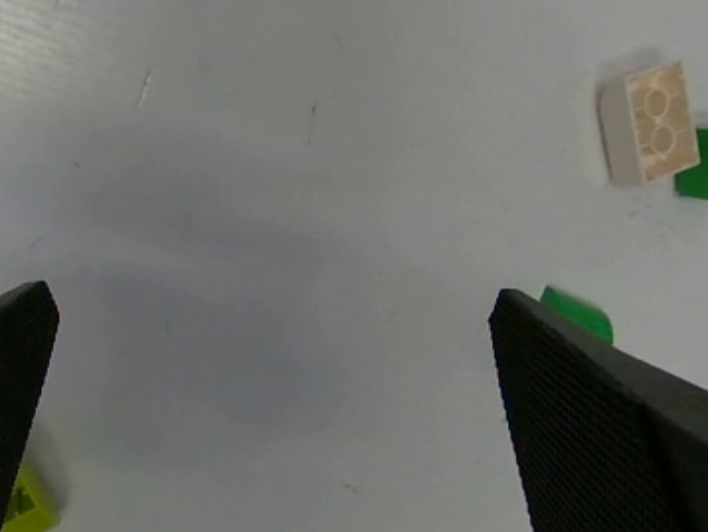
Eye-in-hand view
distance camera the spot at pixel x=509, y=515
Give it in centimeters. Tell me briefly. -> The estimated depth of the spot at pixel x=509, y=515 from the camera is 36.7 centimeters.
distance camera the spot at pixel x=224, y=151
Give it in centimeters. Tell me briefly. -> The estimated depth of the spot at pixel x=224, y=151 from the camera is 28.0 centimeters.
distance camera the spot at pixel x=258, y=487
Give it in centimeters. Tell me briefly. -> The estimated depth of the spot at pixel x=258, y=487 from the camera is 31.4 centimeters.
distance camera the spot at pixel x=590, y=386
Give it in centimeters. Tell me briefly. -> The estimated depth of the spot at pixel x=590, y=386 from the camera is 10.4 centimeters.
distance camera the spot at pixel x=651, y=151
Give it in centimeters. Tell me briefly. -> The estimated depth of the spot at pixel x=651, y=151 from the camera is 33.2 centimeters.
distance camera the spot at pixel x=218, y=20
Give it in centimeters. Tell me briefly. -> The estimated depth of the spot at pixel x=218, y=20 from the camera is 26.9 centimeters.
